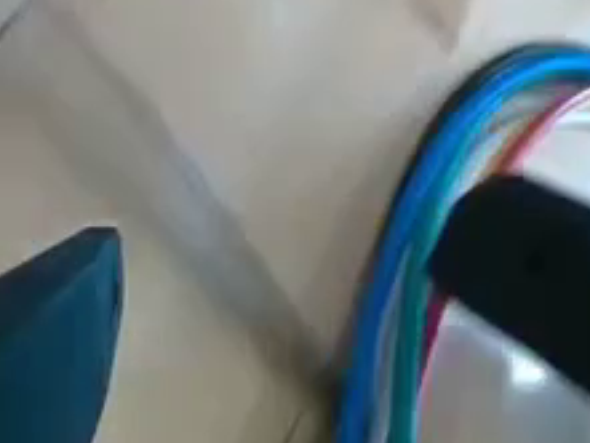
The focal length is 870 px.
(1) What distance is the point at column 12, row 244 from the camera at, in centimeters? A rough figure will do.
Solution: 14 centimeters.
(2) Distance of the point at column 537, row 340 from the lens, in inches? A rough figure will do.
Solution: 6 inches.
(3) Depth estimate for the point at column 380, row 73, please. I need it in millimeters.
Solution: 212 millimeters.
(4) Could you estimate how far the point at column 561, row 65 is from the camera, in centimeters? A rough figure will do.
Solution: 26 centimeters.
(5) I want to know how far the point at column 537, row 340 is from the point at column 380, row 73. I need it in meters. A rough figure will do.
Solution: 0.09 meters.
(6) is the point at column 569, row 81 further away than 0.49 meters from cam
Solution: No.
